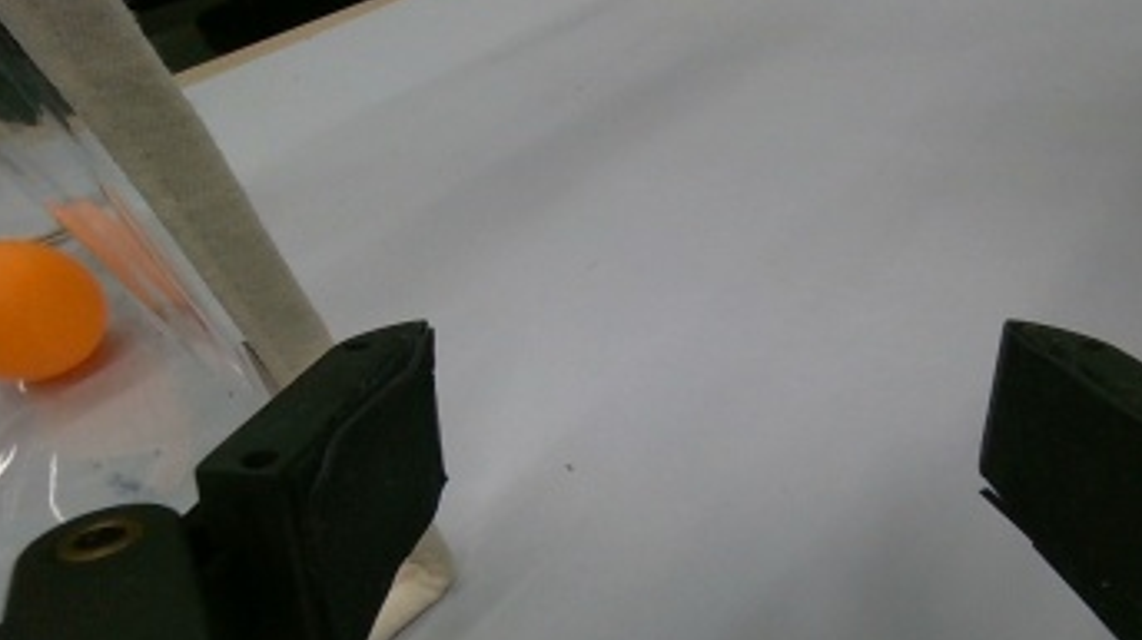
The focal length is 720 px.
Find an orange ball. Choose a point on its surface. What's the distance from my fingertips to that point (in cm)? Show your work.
Where the fingertips would meet: at (728, 374), depth ≈ 11.2 cm
Orange ball: at (31, 293), depth ≈ 19.9 cm
Forward = object depth - fingertip depth = 19.9 - 11.2 = 8.7 cm
Right of the fingertips ≈ -18.6 cm
Down from the fingertips ≈ -2.1 cm
Straight-line distance = √(forward² + right² + down²) = √(8.7² + (-18.6)² + (-2.1)²) = 20.6 cm
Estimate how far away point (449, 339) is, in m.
0.213
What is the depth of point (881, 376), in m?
0.188
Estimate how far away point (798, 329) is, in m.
0.203
